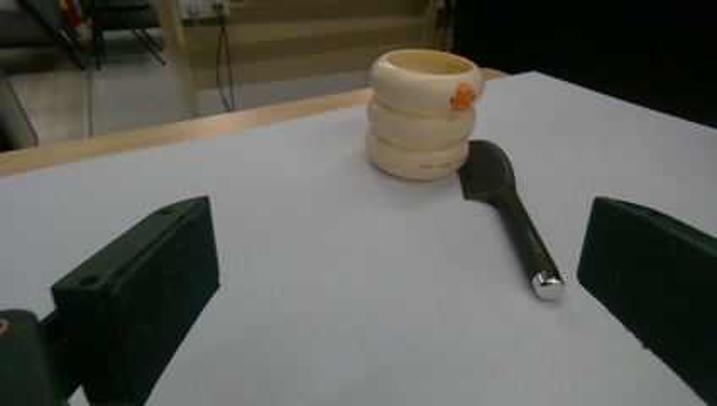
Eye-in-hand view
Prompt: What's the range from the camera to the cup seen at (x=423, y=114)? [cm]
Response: 30.3 cm

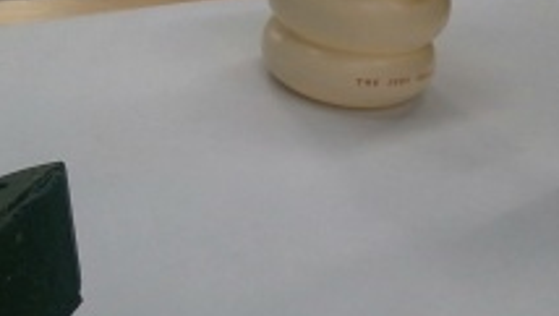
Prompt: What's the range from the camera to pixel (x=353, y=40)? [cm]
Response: 28.6 cm

